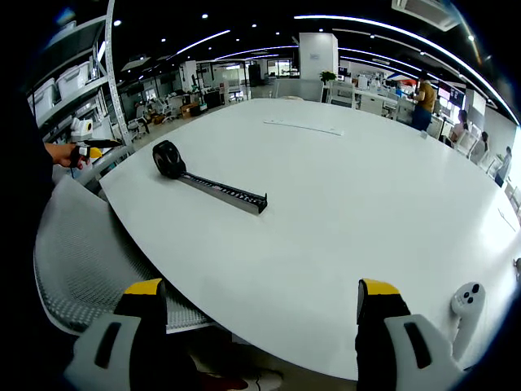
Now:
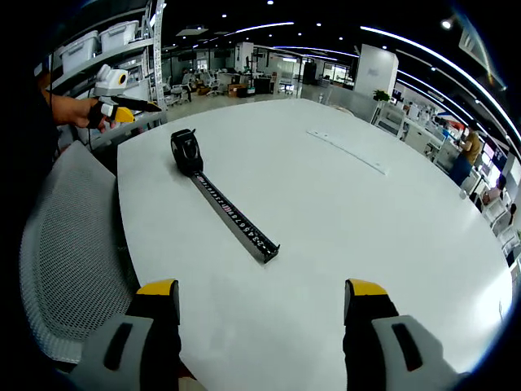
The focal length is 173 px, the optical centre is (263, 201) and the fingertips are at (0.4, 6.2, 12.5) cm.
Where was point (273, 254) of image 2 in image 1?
[264, 204]
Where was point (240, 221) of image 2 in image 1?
[230, 191]
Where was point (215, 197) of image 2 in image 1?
[204, 184]
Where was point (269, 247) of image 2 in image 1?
[258, 200]
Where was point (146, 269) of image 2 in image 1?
[156, 251]
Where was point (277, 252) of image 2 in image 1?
[266, 202]
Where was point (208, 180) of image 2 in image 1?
[194, 175]
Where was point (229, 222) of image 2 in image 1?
[222, 196]
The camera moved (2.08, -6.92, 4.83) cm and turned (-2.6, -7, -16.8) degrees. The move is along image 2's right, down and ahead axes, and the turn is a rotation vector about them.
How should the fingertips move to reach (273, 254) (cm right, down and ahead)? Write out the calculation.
In image 1: (264, 204)
Lens distortion: small
With the camera's turn undone = (264, 204) rotated by (2.6, 7, 16.8) degrees = (285, 200)
Shift in y = 200 - 254 = -54 px
Pixels from centre = 200 - 201 = -1 px
Depth = (focal length * move down - pixels from centre * move ahead) / shift = (173 * (-6.92) - (-1) * 4.83) / (-54) = (-1197.16 - (-4.83)) / (-54) = -1192.33 / (-54) = 22.1 cm
Right of the camera ≈ 1.4 cm
Down from the camera ≈ 7.0 cm
Offset = (right, down, depth) - fingertips = (1.4, 7.0, 22.1) - (0.4, 6.2, 12.5) = (1.0, 0.8, 9.6) cm
Between the fingers? no
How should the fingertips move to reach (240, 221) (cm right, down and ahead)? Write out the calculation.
In image 1: (230, 191)
Lens distortion: small
With the camera's turn undone = (230, 191) rotated by (2.6, 7, 16.8) degrees = (256, 177)
Shift in y = 177 - 221 = -44 px
Pixels from centre = 177 - 201 = -24 px
Depth = (focal length * move down - pixels from centre * move ahead) / shift = (173 * (-6.92) - (-24) * 4.83) / (-44) = (-1197.16 - (-115.92)) / (-44) = -1081.24 / (-44) = 24.6 cm
Right of the camera = (x - centre x) * depth / focal length = (240 - 263) * 24.6 / 173 = -3.3 cm
Down from the camera = (y - centre y) * depth / focal length = (221 - 201) * 24.6 / 173 = 2.8 cm
Offset = (right, down, depth) - fingertips = (-3.3, 2.8, 24.6) - (0.4, 6.2, 12.5) = (-3.7, -3.4, 12.1) cm
Between the fingers? no
